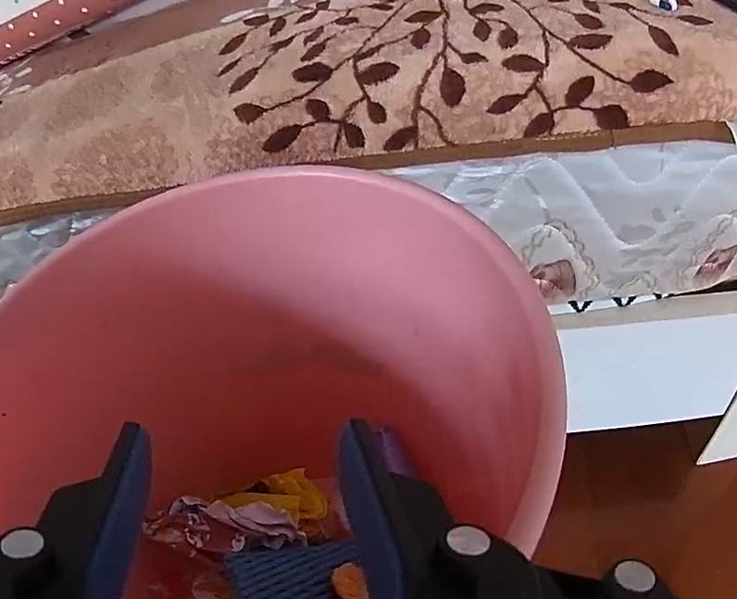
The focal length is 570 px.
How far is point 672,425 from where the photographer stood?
644 millimetres

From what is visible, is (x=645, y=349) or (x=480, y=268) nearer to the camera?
(x=480, y=268)

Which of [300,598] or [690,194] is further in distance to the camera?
[690,194]

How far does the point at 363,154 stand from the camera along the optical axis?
13.03 inches

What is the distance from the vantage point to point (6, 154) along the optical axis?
1.261 feet

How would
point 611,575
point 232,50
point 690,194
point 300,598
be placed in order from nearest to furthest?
point 611,575 < point 300,598 < point 690,194 < point 232,50

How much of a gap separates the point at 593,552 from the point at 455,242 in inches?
20.80

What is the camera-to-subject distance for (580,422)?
547 mm

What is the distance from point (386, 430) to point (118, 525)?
0.771 ft

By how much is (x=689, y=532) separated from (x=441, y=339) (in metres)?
0.536

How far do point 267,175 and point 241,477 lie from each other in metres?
0.185

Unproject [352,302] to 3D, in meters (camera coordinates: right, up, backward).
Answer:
(-0.007, -0.001, -0.263)

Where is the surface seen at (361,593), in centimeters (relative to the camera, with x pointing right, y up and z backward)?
(0.2, -14.1, -25.1)

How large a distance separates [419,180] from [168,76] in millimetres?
207

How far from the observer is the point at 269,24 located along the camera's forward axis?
0.402 meters

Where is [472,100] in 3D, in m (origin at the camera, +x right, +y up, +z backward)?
(0.065, 0.115, -0.319)

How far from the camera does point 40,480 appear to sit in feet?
0.678

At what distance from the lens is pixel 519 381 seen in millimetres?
165

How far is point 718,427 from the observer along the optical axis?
0.543m

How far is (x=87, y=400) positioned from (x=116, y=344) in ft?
0.098

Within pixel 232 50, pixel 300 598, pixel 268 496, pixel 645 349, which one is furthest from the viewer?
pixel 645 349

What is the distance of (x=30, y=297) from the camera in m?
0.211

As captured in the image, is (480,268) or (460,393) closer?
(480,268)
